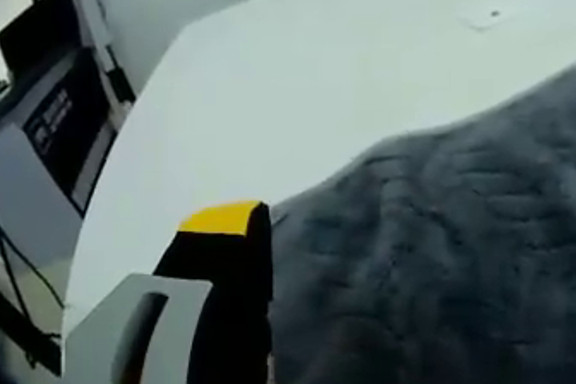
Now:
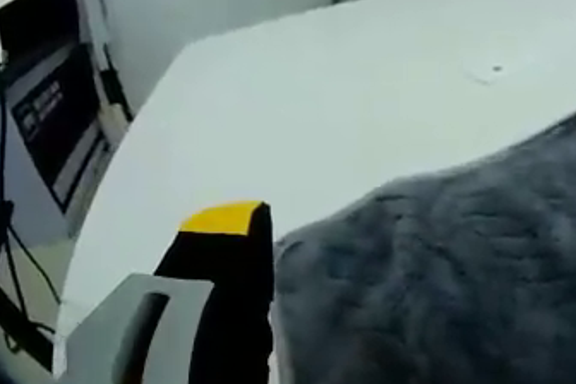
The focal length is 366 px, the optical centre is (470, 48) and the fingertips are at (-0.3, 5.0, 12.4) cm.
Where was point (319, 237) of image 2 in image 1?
[305, 209]
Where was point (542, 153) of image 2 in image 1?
[547, 97]
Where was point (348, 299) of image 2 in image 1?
[333, 278]
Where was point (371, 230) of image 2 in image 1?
[358, 197]
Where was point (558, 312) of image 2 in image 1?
[569, 285]
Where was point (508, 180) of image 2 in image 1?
[509, 131]
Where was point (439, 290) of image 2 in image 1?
[432, 263]
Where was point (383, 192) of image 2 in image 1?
[372, 154]
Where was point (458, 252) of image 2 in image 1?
[455, 217]
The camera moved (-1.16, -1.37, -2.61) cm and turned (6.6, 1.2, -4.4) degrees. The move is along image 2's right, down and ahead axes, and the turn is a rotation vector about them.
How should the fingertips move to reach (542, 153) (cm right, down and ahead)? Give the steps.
In image 1: (547, 97)
Lens distortion: small
Corrected for the turn = (547, 97) rotated by (-6.6, -1.2, 4.4) degrees = (535, 146)
Shift in x = 535 − 542 = -7 px, too small to triangulate
Depth ≈ 26.0 cm
Right of the camera ≈ 5.4 cm
Down from the camera ≈ 7.8 cm
From the fingertips = (right, down, depth) − fingertips = (5.4, 7.8, 26.0) − (-0.3, 5.0, 12.4) = (5.7, 2.8, 13.6) cm
Would the fingertips close on that exact spot? no
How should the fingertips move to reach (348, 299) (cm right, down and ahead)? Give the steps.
In image 1: (333, 278)
Lens distortion: too large to triangulate
Depth ≈ 14.5 cm
Right of the camera ≈ -6.2 cm
Down from the camera ≈ 12.7 cm
From the fingertips = (right, down, depth) − fingertips = (-6.2, 12.7, 14.5) − (-0.3, 5.0, 12.4) = (-5.9, 7.7, 2.1) cm
Would the fingertips close on that exact spot? no
